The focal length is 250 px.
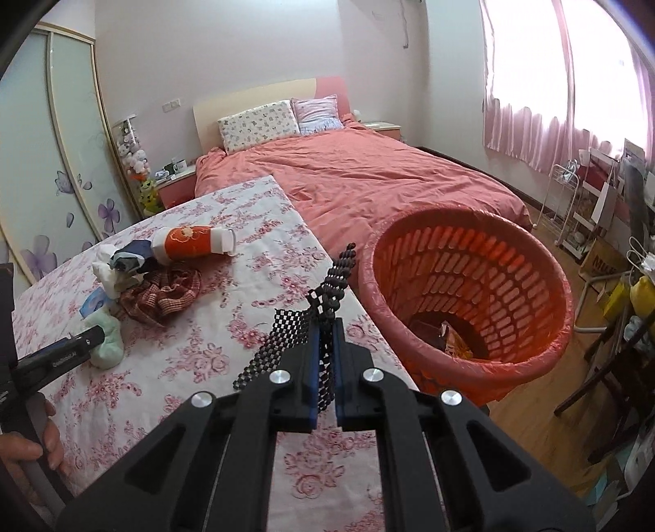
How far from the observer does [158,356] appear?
7.43 inches

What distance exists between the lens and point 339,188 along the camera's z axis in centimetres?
103.3

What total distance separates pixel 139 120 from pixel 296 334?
2.646 metres

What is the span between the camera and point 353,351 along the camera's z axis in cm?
9.3

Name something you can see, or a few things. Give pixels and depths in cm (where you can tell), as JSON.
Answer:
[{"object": "salmon cover", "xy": [368, 176], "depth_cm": 113.5}, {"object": "wire rack", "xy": [565, 179]}, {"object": "orange cup", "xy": [190, 242], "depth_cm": 23.8}, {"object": "red laundry basket", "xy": [471, 295], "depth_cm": 40.3}, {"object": "black mesh mat", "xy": [302, 323]}]

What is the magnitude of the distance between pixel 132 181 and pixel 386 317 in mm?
2607

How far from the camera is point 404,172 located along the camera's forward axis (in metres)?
1.128

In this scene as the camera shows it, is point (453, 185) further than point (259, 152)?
No

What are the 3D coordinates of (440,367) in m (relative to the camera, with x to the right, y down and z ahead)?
(0.091, 0.080, 0.175)

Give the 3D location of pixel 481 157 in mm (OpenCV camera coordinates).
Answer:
(1652, -1165, 2118)

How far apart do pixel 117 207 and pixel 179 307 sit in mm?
2305

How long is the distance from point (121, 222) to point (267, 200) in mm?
2159

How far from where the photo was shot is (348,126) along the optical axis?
206.9 centimetres

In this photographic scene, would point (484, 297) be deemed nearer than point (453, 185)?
Yes

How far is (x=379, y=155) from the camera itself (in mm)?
1381

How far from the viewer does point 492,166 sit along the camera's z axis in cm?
203.7

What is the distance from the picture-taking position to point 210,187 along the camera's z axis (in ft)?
4.334

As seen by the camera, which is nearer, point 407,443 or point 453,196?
point 407,443
